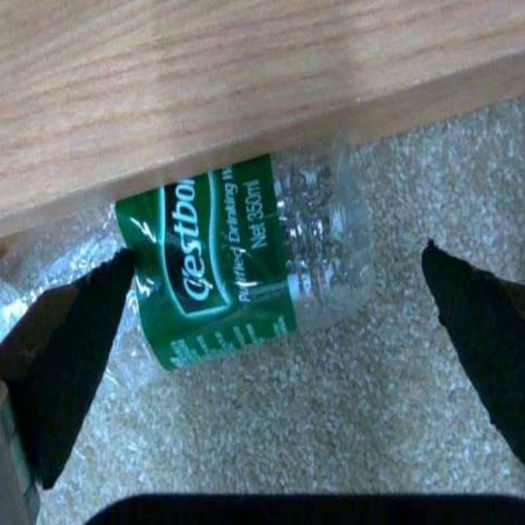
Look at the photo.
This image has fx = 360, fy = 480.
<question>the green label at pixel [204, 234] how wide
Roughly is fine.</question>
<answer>Somewhere near 51mm.</answer>
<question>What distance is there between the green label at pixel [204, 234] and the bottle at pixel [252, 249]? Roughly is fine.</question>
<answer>About 16mm apart.</answer>
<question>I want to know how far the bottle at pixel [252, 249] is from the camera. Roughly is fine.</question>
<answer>Depth: 114mm.</answer>
